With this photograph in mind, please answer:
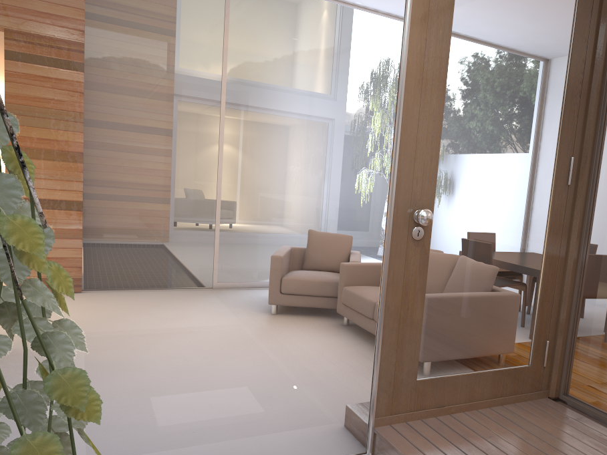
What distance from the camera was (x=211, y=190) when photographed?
2.21 m

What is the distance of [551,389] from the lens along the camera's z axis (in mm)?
2828

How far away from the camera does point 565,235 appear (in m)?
2.77

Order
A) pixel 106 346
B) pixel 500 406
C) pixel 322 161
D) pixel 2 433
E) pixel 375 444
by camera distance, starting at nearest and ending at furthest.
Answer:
pixel 2 433 < pixel 106 346 < pixel 322 161 < pixel 375 444 < pixel 500 406

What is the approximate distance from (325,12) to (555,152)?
1320 mm

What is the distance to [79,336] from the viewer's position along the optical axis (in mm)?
377

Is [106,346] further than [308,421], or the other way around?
[308,421]

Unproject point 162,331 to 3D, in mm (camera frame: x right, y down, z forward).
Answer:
(-481, 380, 2205)

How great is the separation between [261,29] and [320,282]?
3.19 feet

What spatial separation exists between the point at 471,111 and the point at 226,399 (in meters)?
1.60

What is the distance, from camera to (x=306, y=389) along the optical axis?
7.87 feet

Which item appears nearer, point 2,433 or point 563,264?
point 2,433

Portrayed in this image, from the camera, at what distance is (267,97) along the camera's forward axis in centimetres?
224

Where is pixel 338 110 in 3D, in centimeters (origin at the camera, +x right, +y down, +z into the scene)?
(14, -46, 233)

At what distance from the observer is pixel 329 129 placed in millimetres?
2321

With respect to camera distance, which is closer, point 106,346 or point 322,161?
point 106,346

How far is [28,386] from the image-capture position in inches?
13.0

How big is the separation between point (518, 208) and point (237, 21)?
149cm

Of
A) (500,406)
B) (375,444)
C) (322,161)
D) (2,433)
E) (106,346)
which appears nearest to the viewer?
(2,433)

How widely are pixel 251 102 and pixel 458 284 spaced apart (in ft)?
3.99

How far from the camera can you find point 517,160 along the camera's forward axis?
2.63 metres

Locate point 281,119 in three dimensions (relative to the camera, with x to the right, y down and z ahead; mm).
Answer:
(-76, -404, 2262)

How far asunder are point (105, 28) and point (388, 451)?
1892 mm
